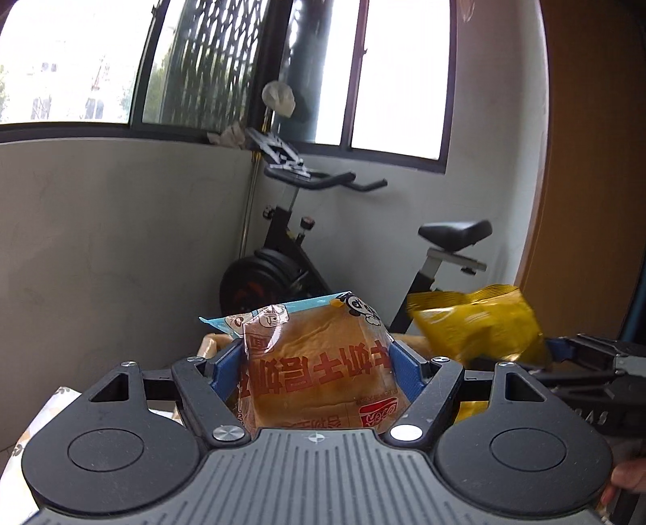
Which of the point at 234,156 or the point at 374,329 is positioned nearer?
the point at 374,329

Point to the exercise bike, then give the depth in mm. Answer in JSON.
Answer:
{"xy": [293, 257], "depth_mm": 1146}

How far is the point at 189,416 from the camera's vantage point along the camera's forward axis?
2.66 inches

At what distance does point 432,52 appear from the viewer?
3.583 ft

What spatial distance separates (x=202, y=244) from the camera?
1.25m

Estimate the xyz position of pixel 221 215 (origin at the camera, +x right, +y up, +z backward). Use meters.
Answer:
(-0.455, 0.247, -1.320)

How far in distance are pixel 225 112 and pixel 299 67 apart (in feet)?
1.63

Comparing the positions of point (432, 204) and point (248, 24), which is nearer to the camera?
point (432, 204)

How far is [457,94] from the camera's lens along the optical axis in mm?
1007

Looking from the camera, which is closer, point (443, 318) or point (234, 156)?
point (443, 318)

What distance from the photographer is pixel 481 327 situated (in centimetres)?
19.2

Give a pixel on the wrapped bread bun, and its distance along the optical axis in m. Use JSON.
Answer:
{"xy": [315, 375], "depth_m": 0.128}

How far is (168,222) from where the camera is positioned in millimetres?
1059

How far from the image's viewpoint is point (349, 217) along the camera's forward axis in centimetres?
129.9

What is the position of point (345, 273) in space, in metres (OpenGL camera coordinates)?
(0.107, -0.013, -1.356)

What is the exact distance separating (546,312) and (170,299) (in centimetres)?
126.6

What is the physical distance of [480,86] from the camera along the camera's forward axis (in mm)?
946

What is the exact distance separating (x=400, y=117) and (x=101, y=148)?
1.24 metres

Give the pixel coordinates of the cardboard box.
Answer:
(210, 342)

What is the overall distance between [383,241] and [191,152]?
2.866 feet
